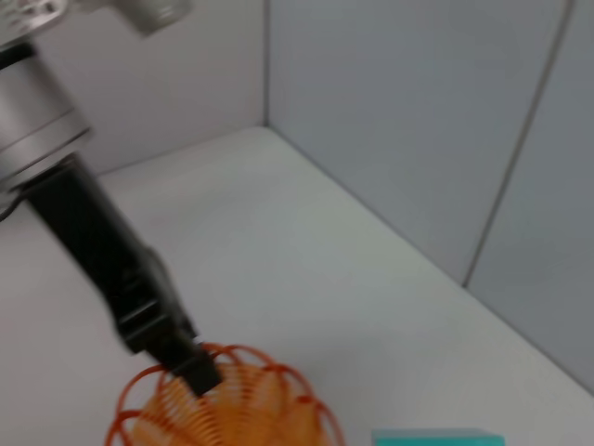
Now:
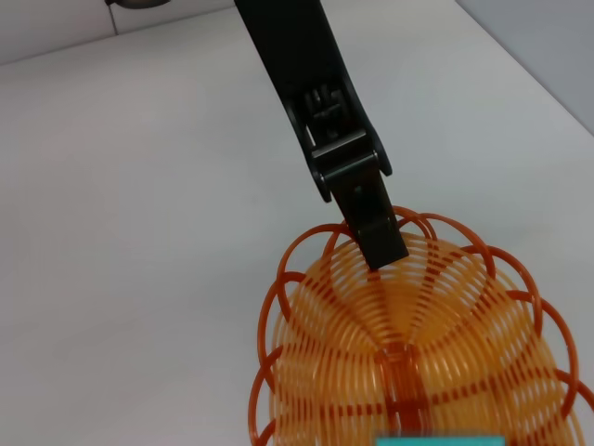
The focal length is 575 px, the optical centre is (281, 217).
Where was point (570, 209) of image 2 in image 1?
[400, 314]
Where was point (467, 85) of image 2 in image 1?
[309, 219]
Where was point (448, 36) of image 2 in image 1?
[291, 180]
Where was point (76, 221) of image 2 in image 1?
out of view
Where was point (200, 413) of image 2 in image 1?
out of view
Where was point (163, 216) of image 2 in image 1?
[42, 372]
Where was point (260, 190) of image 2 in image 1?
hidden
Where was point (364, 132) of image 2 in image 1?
[155, 299]
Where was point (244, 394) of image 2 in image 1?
out of view
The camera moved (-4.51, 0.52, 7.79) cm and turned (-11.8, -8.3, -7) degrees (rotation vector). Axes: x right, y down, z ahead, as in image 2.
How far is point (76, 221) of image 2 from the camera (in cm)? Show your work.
Same point in image 1: out of view, so can't triangulate
Estimated depth: about 48.4 cm
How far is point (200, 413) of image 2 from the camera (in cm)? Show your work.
Same point in image 1: out of view, so can't triangulate
Estimated depth: about 40.4 cm
